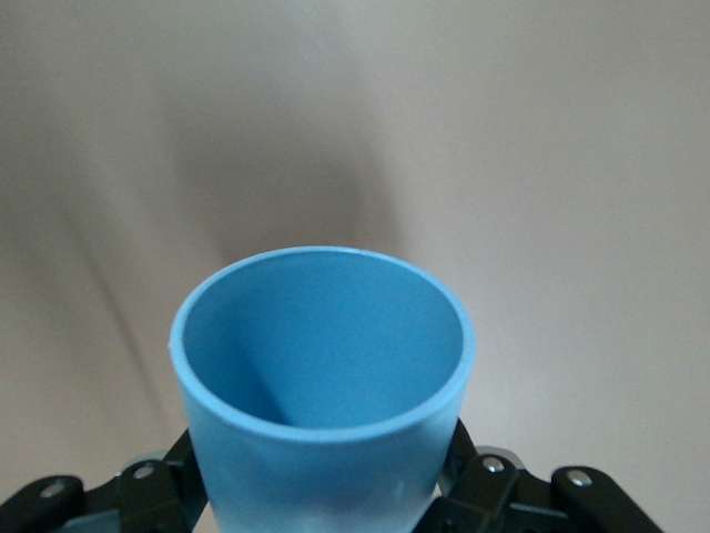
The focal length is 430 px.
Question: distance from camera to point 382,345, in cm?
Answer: I'd say 15 cm.

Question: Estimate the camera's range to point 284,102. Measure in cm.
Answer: It's roughly 25 cm from the lens.

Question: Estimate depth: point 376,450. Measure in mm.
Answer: Maybe 85 mm.

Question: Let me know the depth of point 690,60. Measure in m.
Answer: Around 0.24 m.

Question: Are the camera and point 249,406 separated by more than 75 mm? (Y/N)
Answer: Y

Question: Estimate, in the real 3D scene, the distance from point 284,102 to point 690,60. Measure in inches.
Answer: Roughly 9 in in a straight line.

